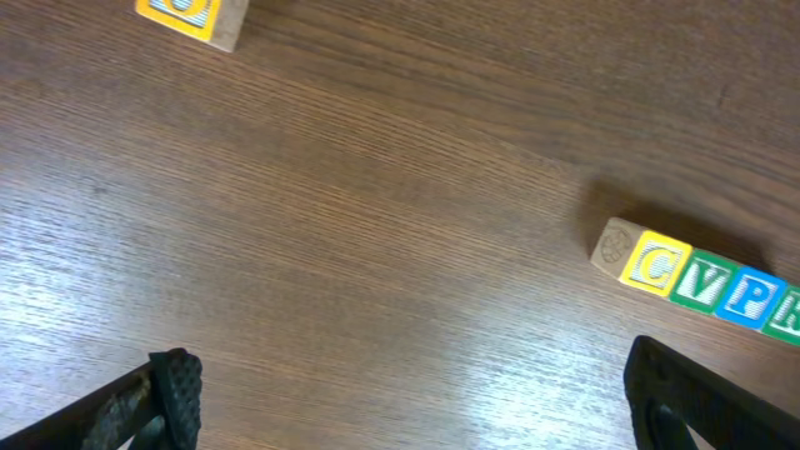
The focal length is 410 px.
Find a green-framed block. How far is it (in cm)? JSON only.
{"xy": [709, 270], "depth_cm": 20.8}
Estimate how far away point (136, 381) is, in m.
0.077
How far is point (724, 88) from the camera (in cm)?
22.2
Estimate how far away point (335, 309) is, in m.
0.233
